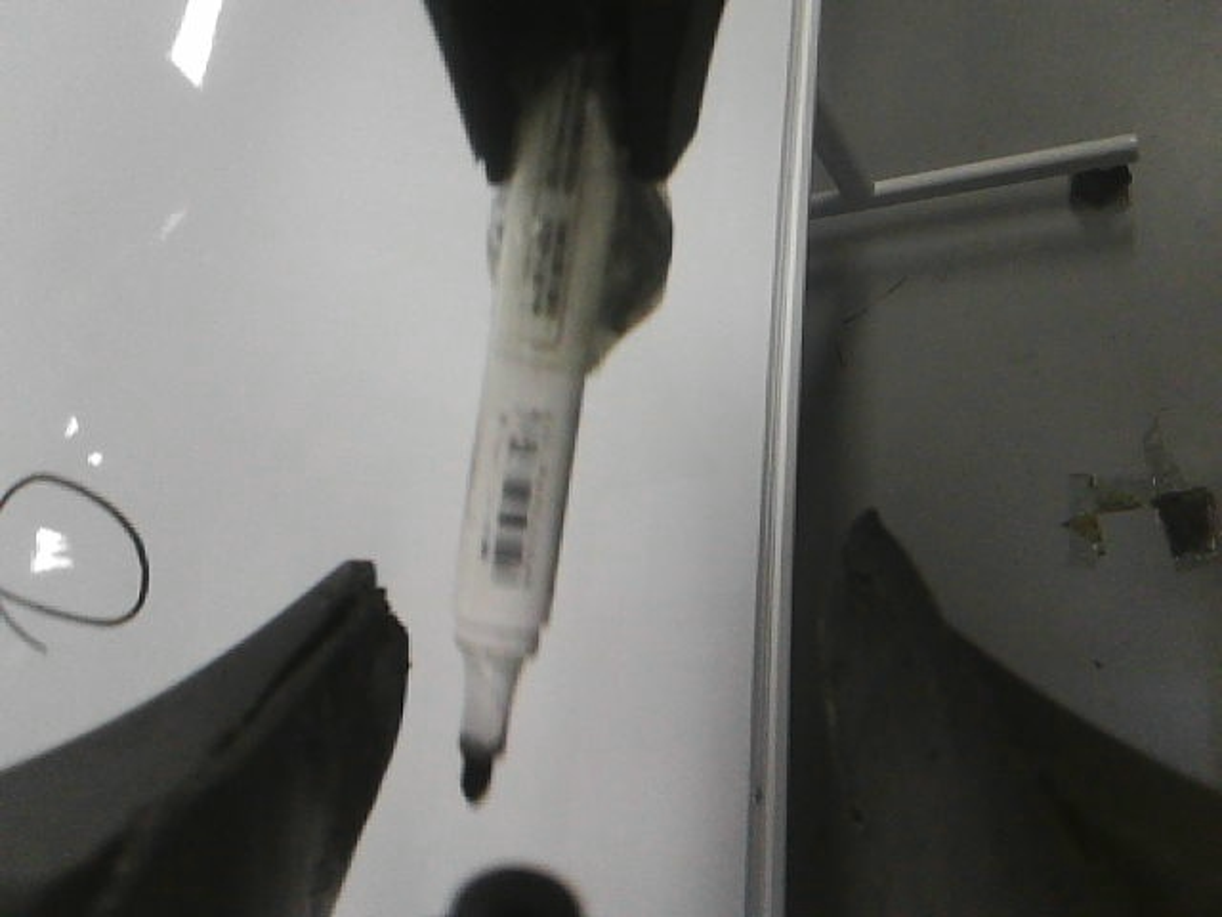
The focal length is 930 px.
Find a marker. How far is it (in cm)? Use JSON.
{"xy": [562, 191], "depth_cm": 12.9}
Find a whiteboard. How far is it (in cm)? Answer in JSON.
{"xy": [243, 272], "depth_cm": 33.5}
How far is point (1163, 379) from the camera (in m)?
1.025
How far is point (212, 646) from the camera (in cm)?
30.6
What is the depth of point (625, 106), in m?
0.128
